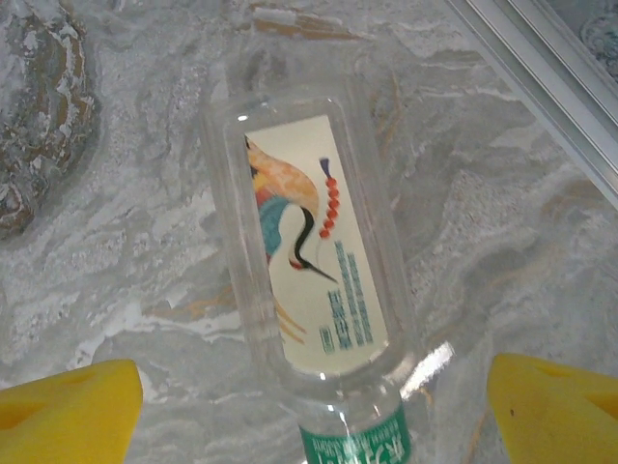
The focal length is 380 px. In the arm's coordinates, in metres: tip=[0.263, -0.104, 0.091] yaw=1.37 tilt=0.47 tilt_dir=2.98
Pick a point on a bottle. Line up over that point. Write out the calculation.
Bottle: pixel (319, 275)
Where the gripper would land: (315, 352)
Error right in the image ≈ 0.001 m
Error up in the image ≈ 0.023 m
Image right, in the arm's axes = (cos(yaw), sin(yaw)) = (cos(1.37), sin(1.37)) = (0.199, 0.980)
Image up, in the arm's axes = (-sin(yaw), cos(yaw)) = (-0.980, 0.199)
Move = error right × image right + error up × image up = 0.001 × (0.199, 0.980) + 0.023 × (-0.980, 0.199) = (-0.022, 0.006) m
Target = tip + move = (0.263, -0.104) + (-0.022, 0.006) = (0.241, -0.098) m
Distance to move = √((-0.022)² + 0.006²) = 0.023 m
Lined up before moving (within 0.02 m)? 0.023 ≥ 0.02, so no
